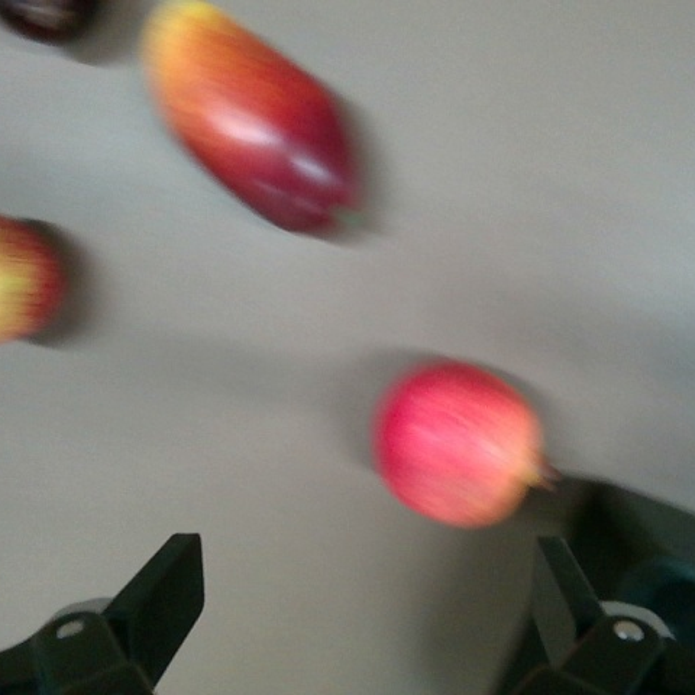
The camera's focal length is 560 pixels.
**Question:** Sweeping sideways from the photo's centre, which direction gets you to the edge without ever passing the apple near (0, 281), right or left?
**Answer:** right

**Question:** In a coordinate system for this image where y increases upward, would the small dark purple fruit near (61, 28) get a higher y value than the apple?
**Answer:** yes

